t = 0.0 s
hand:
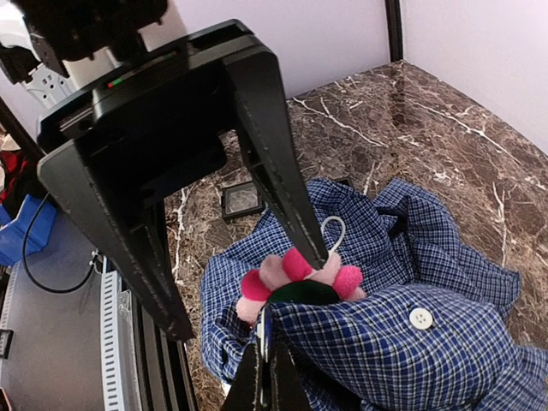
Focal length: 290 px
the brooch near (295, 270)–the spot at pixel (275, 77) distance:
0.097 m
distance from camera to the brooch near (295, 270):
0.152 m
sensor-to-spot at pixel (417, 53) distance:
0.638 m
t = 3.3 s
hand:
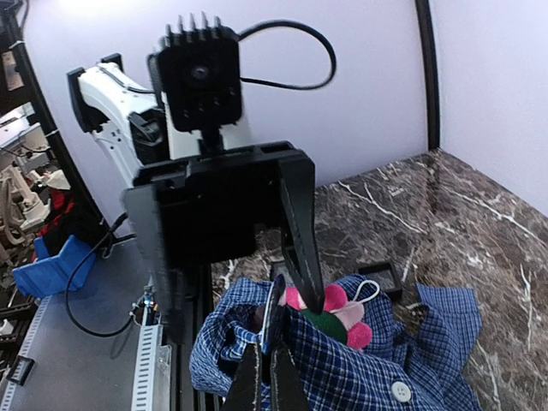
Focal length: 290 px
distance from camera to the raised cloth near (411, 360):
0.308 m
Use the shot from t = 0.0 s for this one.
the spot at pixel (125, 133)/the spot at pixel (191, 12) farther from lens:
the spot at pixel (191, 12)
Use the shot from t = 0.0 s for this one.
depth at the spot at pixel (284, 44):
0.632 m
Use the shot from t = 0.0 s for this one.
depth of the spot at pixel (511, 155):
0.397 m
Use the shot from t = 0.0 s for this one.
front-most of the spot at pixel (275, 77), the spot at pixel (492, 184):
the spot at pixel (275, 77)
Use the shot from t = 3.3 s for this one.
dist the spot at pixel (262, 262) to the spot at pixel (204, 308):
0.146 m
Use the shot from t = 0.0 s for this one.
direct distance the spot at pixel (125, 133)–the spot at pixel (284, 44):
0.648 m
